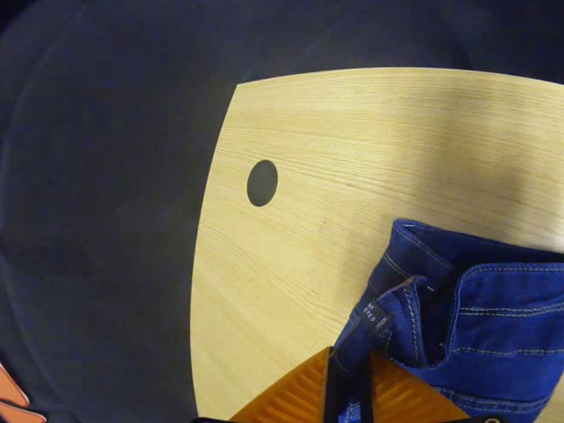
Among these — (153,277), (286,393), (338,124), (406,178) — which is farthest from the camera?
(153,277)

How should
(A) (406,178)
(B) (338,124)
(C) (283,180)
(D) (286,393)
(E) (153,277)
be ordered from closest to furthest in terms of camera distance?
1. (D) (286,393)
2. (A) (406,178)
3. (B) (338,124)
4. (C) (283,180)
5. (E) (153,277)

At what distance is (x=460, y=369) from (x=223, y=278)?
0.31 meters

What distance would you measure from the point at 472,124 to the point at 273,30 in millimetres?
353

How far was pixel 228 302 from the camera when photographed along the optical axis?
36.4 cm

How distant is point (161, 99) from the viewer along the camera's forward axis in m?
0.34

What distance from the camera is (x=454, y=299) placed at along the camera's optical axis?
5.34 inches

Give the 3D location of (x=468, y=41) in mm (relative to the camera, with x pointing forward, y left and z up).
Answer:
(379, -337, 401)

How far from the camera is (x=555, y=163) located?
0.376 feet

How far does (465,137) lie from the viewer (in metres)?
0.16

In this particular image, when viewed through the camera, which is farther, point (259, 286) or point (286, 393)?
point (259, 286)

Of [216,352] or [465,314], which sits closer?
[465,314]

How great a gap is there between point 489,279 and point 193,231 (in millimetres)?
402

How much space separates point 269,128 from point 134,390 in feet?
1.73

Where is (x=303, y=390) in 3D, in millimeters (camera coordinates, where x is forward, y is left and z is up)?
(90, -5, -78)

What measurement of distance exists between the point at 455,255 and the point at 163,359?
1.610 feet

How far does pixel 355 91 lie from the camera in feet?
0.80

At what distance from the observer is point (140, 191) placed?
1.149 ft

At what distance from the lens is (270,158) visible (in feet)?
1.05

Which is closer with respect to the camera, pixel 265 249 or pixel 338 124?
pixel 338 124

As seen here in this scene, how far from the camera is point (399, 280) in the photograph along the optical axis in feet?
0.59

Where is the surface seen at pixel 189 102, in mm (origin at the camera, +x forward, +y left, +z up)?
(370, 140, 177)

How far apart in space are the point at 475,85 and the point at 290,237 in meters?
0.23
